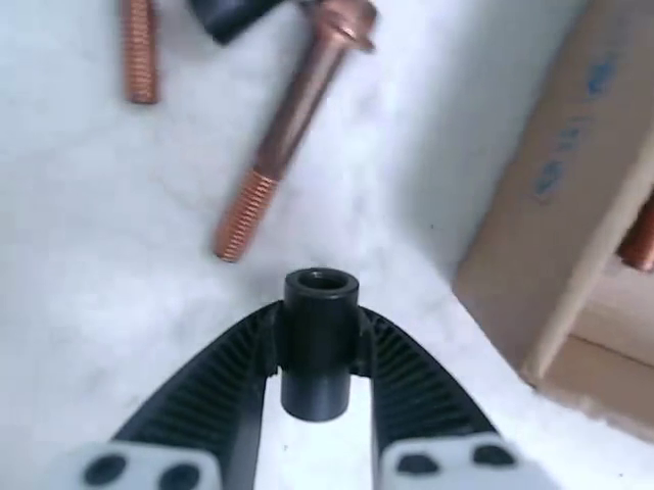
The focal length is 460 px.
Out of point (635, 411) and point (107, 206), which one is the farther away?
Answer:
point (107, 206)
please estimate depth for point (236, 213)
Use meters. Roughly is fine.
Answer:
0.13 meters
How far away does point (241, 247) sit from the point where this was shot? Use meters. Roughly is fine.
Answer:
0.13 meters
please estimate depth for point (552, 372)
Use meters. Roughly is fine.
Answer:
0.10 meters
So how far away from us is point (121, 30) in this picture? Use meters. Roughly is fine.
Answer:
0.12 meters
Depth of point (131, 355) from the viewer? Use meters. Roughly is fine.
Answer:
0.15 meters
